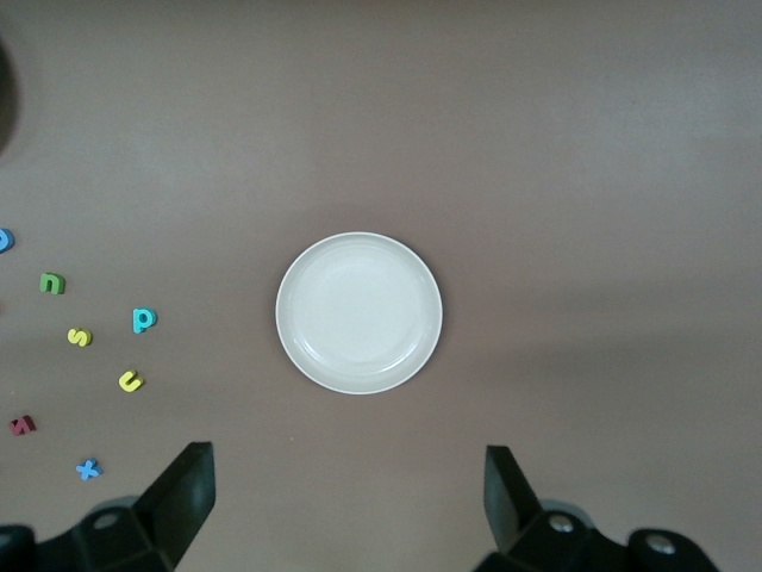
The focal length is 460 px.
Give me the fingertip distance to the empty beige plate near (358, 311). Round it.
41 cm.

